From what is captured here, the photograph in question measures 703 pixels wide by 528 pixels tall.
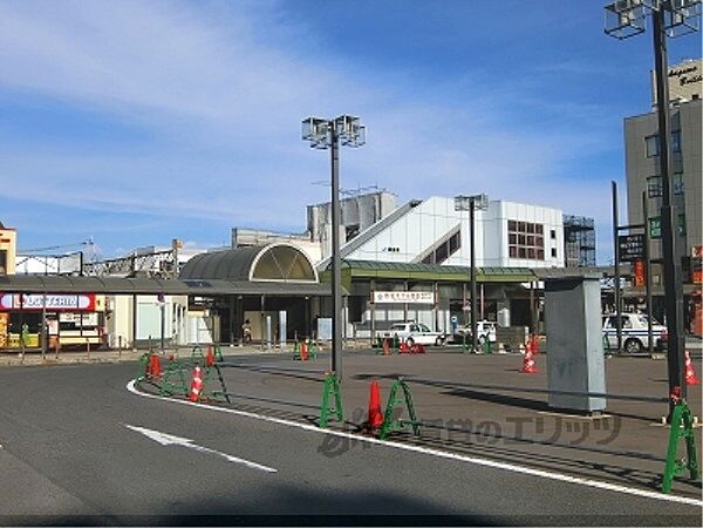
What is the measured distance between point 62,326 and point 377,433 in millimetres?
36878

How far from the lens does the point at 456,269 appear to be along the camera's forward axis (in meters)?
64.6

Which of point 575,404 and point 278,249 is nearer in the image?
point 575,404

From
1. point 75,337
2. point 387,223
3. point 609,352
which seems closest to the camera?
point 609,352

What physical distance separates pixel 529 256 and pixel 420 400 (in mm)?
59473

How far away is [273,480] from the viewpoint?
8.83m

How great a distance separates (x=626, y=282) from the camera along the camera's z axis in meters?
69.9

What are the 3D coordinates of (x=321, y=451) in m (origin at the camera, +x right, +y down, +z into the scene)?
(-0.41, 2.57, 10.84)

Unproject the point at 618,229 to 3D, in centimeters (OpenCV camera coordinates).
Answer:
(1067, -138, 3159)

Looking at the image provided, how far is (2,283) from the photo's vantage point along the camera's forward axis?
3872 cm

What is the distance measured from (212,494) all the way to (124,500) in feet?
2.88

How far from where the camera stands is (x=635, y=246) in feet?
104

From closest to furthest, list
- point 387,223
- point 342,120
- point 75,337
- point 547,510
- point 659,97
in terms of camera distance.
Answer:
point 547,510 < point 659,97 < point 342,120 < point 75,337 < point 387,223

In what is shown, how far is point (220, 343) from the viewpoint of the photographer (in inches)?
2087

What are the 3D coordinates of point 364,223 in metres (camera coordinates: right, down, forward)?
(1.31, -3.94, 76.81)

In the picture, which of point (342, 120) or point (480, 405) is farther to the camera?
point (342, 120)

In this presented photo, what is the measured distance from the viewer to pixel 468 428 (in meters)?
12.7

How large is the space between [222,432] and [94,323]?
1417 inches

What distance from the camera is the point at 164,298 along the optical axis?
47.6 metres

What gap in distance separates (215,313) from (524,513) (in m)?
48.8

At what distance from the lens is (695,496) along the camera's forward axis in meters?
7.83

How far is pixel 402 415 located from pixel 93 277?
3379 centimetres

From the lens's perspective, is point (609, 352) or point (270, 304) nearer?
point (609, 352)
